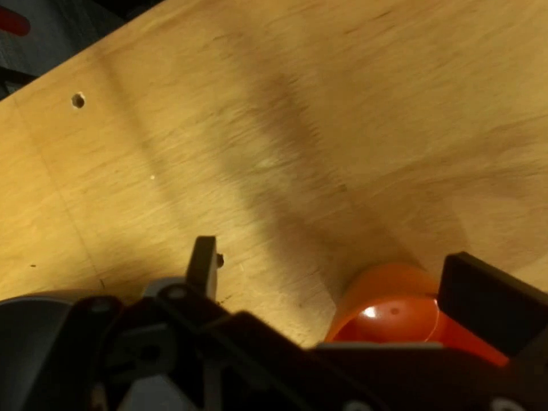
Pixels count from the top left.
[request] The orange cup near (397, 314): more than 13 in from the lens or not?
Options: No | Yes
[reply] No
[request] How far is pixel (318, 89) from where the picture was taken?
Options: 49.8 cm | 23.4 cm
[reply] 23.4 cm
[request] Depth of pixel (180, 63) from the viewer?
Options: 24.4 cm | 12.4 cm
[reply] 24.4 cm
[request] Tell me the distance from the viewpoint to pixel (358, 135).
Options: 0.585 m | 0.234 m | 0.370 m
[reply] 0.234 m
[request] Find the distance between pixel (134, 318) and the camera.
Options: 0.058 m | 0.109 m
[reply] 0.109 m
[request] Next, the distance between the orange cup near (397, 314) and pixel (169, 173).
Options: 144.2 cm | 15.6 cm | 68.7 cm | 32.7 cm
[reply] 15.6 cm
